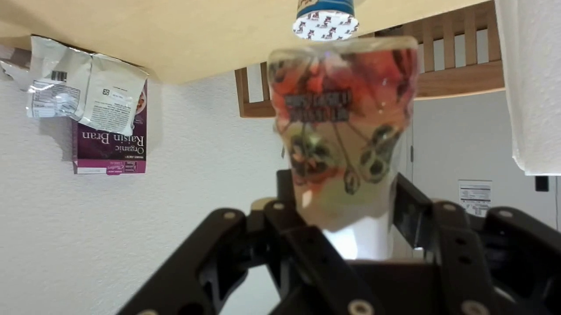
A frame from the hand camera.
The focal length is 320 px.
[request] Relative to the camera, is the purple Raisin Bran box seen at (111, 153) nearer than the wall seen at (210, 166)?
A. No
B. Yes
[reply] B
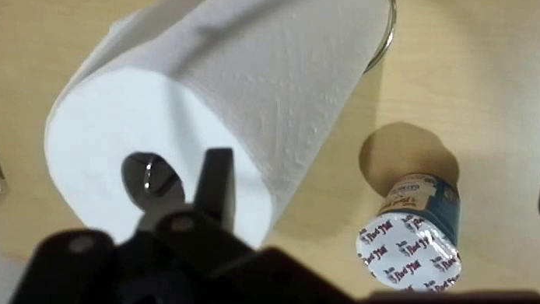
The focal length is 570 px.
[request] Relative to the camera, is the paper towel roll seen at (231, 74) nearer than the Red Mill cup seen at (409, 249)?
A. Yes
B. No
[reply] A
